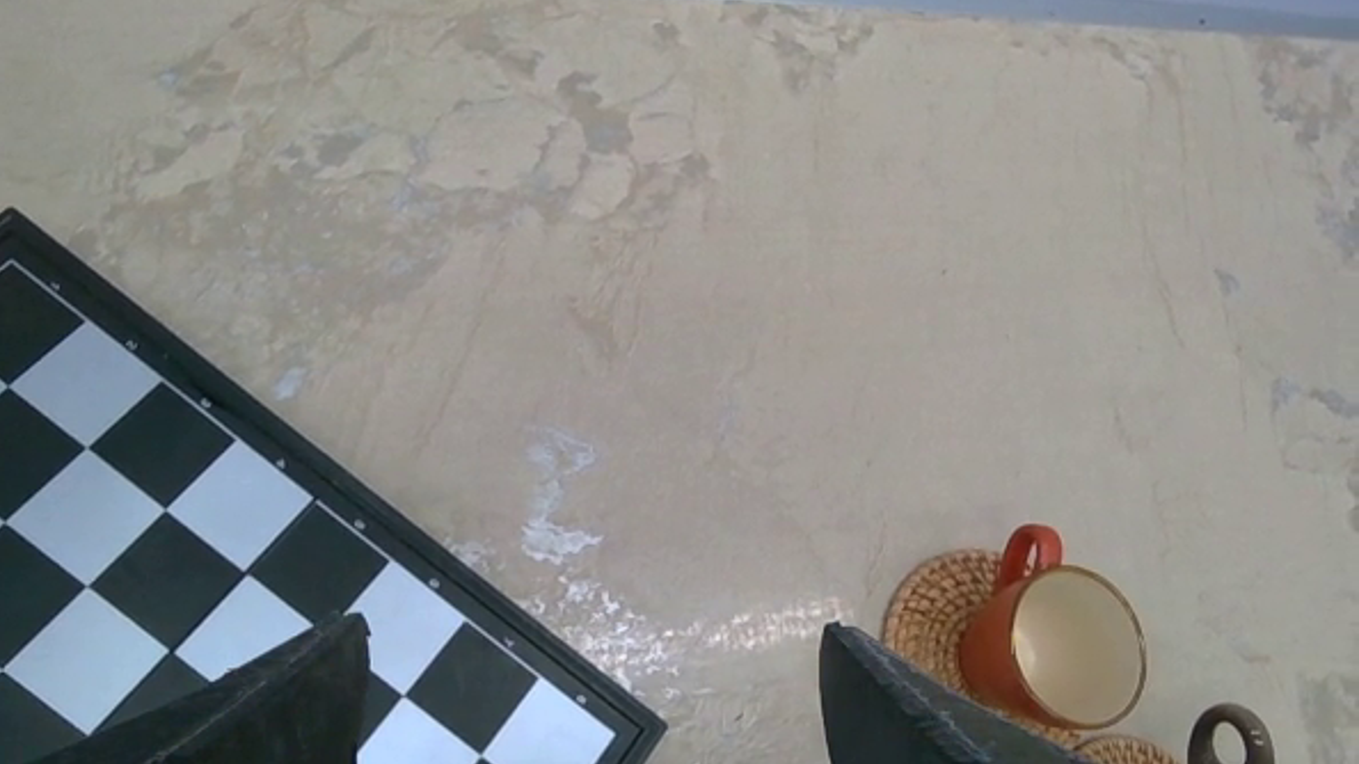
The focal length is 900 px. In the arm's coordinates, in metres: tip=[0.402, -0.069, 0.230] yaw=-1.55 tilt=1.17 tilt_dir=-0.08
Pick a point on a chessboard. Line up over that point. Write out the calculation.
Chessboard: pixel (101, 534)
Where the gripper would land: (492, 724)
Gap right in the image: about -0.139 m
Gap up in the image: about 0.062 m
Image right, in the arm's axes = (cos(yaw), sin(yaw)) = (cos(-1.55), sin(-1.55)) = (0.021, -1.000)
Image up, in the arm's axes = (-sin(yaw), cos(yaw)) = (1.000, 0.021)
Move = gap right * image right + gap up * image up = -0.139 * (0.021, -1.000) + 0.062 * (1.000, 0.021) = (0.059, 0.140) m
Goal = tip + move = (0.402, -0.069) + (0.059, 0.140) = (0.461, 0.071) m
Length of the move = sqrt(0.059^2 + 0.140^2) = 0.152 m
Lined up already (within 0.02 m)? 0.152 >= 0.02, so no
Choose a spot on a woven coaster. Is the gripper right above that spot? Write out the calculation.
Woven coaster: pixel (930, 605)
Where the gripper would land: (492, 724)
Gap right in the image: about 0.194 m
Gap up in the image: about 0.057 m
Image right, in the arm's axes = (cos(yaw), sin(yaw)) = (cos(-1.55), sin(-1.55)) = (0.021, -1.000)
Image up, in the arm's axes = (-sin(yaw), cos(yaw)) = (1.000, 0.021)
Move = gap right * image right + gap up * image up = 0.194 * (0.021, -1.000) + 0.057 * (1.000, 0.021) = (0.061, -0.193) m
Goal = tip + move = (0.402, -0.069) + (0.061, -0.193) = (0.463, -0.262) m
Length of the move = sqrt(0.061^2 + (-0.193)^2) = 0.202 m
Lined up (within 0.02 m)? 0.202 >= 0.02, so no
